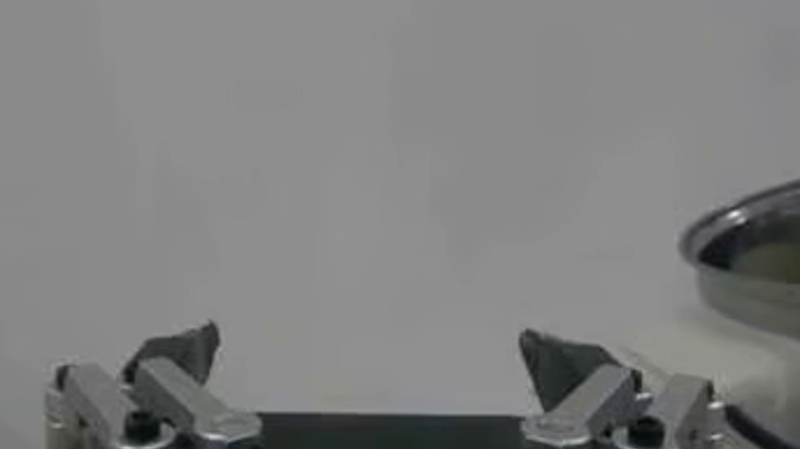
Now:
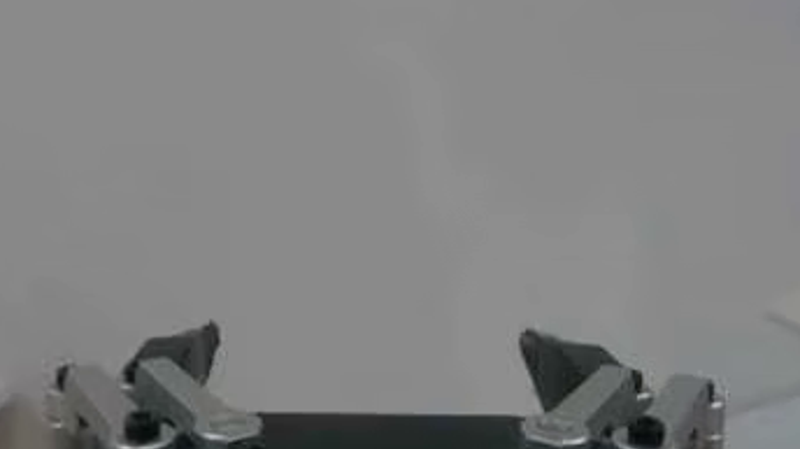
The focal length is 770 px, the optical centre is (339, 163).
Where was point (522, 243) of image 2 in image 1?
[422, 257]
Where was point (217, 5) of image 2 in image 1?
out of view
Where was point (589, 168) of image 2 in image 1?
[492, 190]
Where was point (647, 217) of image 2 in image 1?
[543, 241]
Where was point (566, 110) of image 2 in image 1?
[474, 132]
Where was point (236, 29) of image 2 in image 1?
[155, 24]
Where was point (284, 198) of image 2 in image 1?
[192, 198]
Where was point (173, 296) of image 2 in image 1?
[71, 288]
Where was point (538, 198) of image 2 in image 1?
[441, 216]
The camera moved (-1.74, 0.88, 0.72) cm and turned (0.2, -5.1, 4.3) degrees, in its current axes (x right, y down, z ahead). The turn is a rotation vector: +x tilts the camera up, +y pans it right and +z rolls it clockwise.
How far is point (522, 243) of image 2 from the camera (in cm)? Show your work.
Match in image 1: (422, 257)
Lens distortion: small
With the camera's turn undone = (422, 257) rotated by (-0.2, 5.1, -4.3) degrees = (499, 252)
Parallax in x = 499 − 522 = -23 px
Pixels from centre = 499 − 339 = 160 px
Depth = (focal length × move right − pixels from centre × move ahead) ÷ parallax = (770 × (-1.74) − 160 × 0.72) ÷ (-23) = (-1339.8 − 115.2) ÷ (-23) = -1455 ÷ (-23) = 63.3 cm
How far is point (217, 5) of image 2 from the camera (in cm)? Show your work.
Match in image 1: out of view, so can't triangulate
Depth by eye ≈ 65.2 cm
